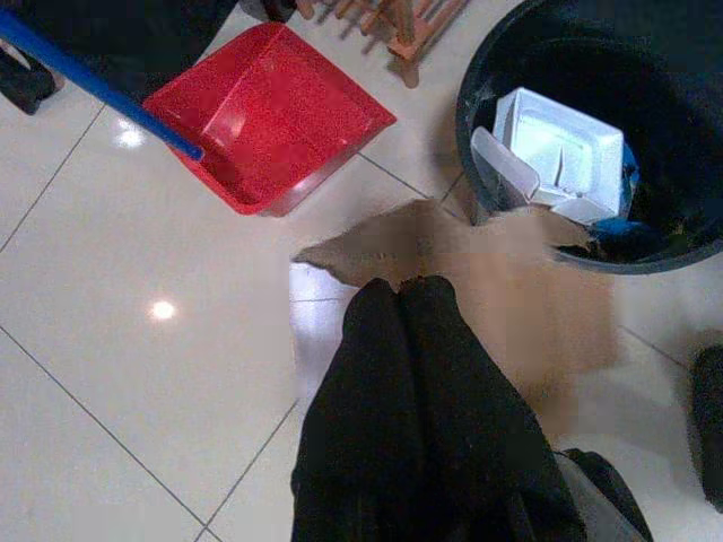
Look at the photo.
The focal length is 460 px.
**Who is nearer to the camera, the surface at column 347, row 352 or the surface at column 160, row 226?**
The surface at column 347, row 352

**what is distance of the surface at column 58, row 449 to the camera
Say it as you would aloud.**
Twenty-seven inches

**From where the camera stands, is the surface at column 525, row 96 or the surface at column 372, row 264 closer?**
The surface at column 372, row 264

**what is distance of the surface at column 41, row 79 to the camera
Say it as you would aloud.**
Twenty-nine inches

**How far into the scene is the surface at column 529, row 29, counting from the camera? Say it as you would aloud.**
Seventeen inches

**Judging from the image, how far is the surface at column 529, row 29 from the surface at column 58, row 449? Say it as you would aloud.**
Thirty-three inches

